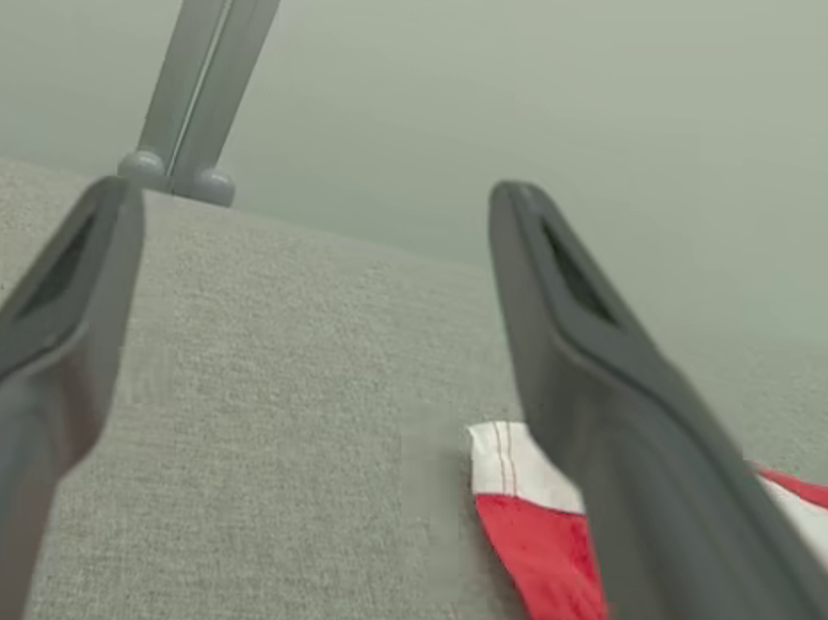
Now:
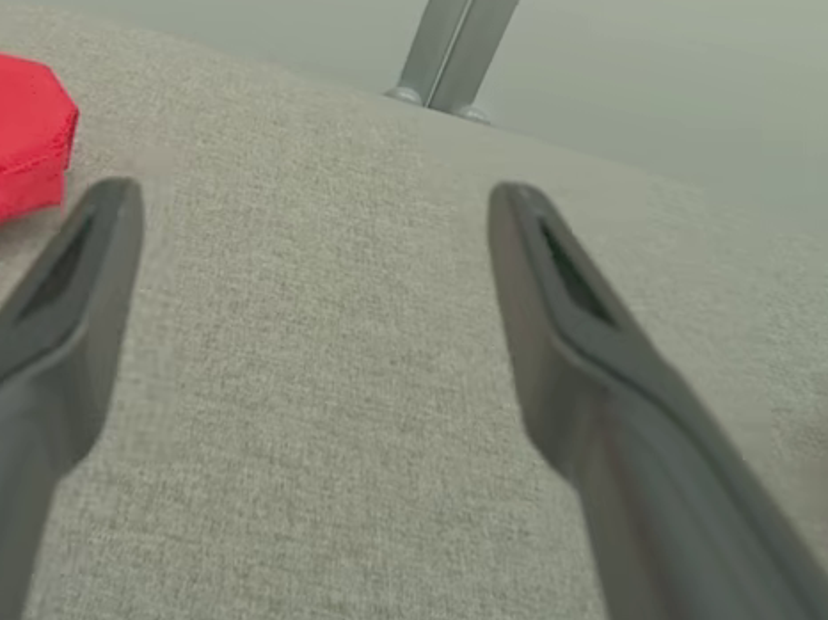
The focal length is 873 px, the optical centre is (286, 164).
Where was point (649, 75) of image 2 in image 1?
[386, 132]
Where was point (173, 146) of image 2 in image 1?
out of view
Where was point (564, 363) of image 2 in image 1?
on the gripper
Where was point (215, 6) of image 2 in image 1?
out of view
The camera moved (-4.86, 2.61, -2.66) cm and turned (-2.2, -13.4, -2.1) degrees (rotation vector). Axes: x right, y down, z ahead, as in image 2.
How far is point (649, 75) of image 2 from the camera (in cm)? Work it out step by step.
Match in image 1: (386, 132)
Lens distortion: small
Without the rotation = (386, 132) rotated by (2.2, 13.4, 2.1) degrees = (605, 103)
Parallax in x = 605 - 649 = -44 px
Pixels from centre = 605 - 286 = 319 px
Depth = (focal length * move right - pixels from centre * move ahead) / parallax = (873 * (-4.86) - 319 * (-2.66)) / (-44) = (-4242.78 - (-848.54)) / (-44) = -3394.24 / (-44) = 77.1 cm
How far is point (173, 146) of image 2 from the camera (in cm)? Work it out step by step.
Match in image 1: out of view, so can't triangulate
Estimated depth: about 34.8 cm
